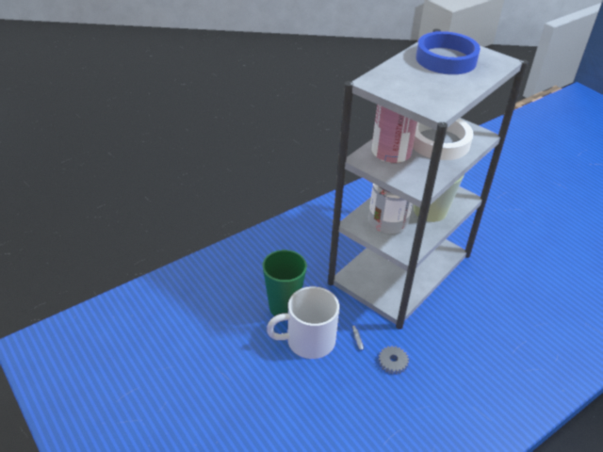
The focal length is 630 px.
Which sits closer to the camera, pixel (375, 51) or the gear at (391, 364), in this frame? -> The gear at (391, 364) is closer.
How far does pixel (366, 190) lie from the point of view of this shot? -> 1.4 metres from the camera.
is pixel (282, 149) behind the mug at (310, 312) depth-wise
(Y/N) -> Y
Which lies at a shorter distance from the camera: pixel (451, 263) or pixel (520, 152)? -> Pixel (451, 263), it seems.
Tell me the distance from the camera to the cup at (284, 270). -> The camera is 1.1 metres from the cup at (284, 270).
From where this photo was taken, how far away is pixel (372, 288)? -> It's 1.1 metres away.
